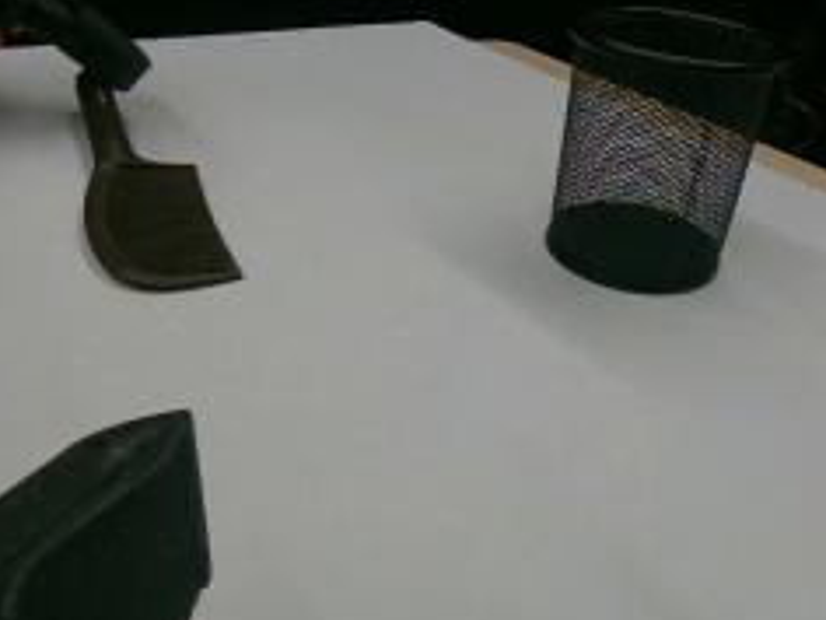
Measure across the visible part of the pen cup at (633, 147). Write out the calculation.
True span ~ 7.6 cm
Edges: (563, 138), (747, 163)
Span in the image = sqrt((747 - 563)**2 + (163 - 138)**2) = 186 px
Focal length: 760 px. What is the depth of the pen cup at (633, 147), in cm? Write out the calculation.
Distance = focal length * true span / span in the image = 760 * 7.6 / 186 = 31.1 cm
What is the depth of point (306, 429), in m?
0.240
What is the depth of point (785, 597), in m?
0.207
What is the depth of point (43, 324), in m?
0.269
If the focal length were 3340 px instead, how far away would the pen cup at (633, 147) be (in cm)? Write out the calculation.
Distance = focal length * true span / span in the image = 3340 * 7.6 / 186 = 136.5 cm
